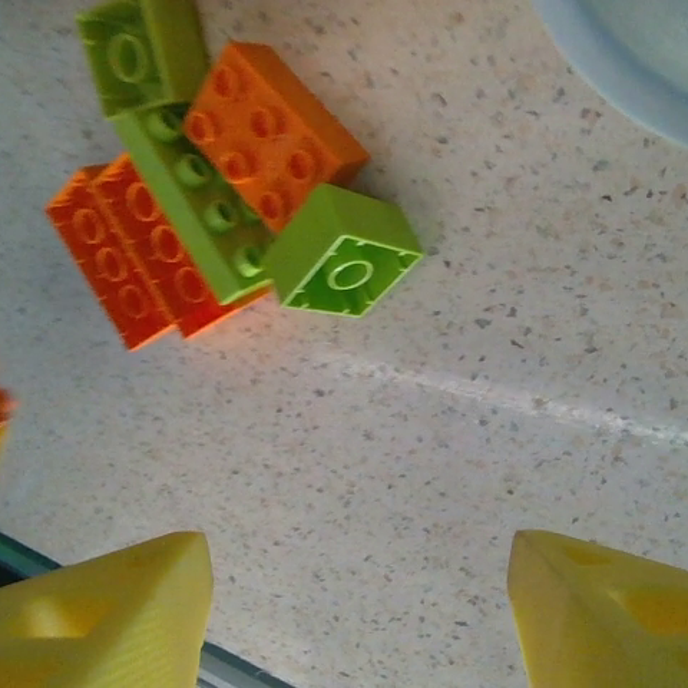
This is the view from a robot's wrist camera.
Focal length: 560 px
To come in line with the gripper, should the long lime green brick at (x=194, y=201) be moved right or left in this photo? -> right
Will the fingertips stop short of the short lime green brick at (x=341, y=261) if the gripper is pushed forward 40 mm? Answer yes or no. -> yes
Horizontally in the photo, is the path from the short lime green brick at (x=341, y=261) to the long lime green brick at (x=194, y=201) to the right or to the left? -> left
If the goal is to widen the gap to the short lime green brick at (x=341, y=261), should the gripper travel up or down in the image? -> down
